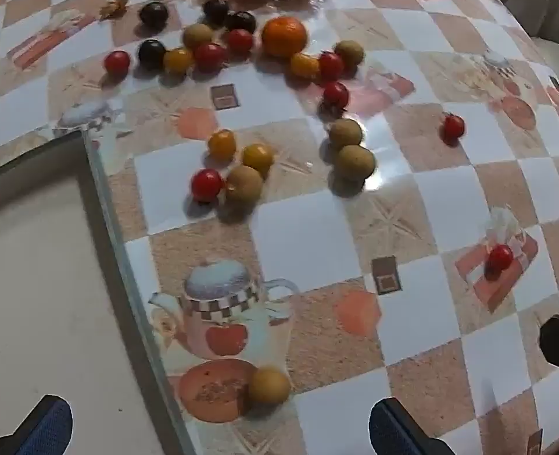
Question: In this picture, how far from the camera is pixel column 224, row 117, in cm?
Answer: 26.3 cm

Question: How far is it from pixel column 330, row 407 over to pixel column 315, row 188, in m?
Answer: 0.149 m

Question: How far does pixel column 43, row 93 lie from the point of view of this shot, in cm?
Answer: 25.9 cm

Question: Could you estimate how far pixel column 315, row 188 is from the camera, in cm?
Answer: 25.3 cm

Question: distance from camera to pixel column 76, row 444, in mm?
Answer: 175 mm

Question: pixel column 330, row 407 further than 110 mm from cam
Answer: yes

